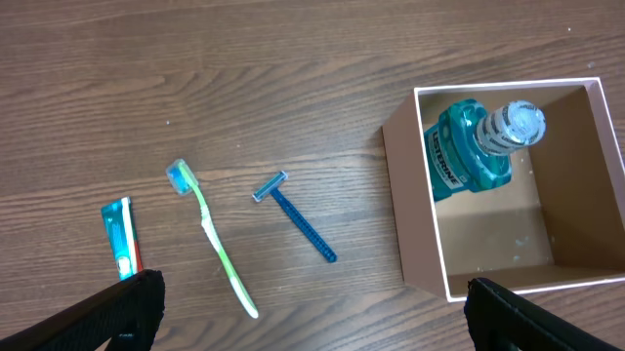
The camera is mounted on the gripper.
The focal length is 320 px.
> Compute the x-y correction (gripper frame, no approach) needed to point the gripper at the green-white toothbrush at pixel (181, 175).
Left 0.145m, down 0.081m.
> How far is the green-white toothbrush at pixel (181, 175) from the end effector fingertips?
Approx. 0.293m.
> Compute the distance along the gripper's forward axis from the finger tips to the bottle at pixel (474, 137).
Approx. 0.159m.
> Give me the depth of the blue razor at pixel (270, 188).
Approx. 0.344m.
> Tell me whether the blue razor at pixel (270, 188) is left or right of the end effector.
Left.
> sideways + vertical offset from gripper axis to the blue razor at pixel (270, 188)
Left 0.047m, down 0.091m.
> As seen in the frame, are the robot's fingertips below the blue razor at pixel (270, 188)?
Yes.
